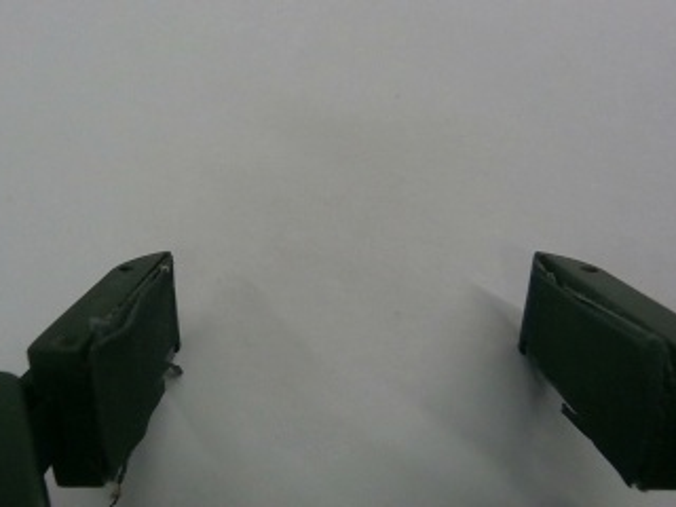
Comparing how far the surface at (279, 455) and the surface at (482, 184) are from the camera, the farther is the surface at (482, 184).
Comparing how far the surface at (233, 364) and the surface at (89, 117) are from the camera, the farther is the surface at (89, 117).
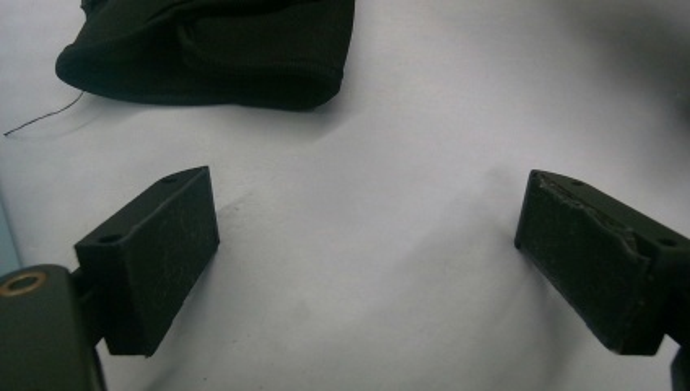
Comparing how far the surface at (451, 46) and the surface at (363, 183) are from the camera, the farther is the surface at (451, 46).
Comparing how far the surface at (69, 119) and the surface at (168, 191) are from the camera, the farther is the surface at (69, 119).
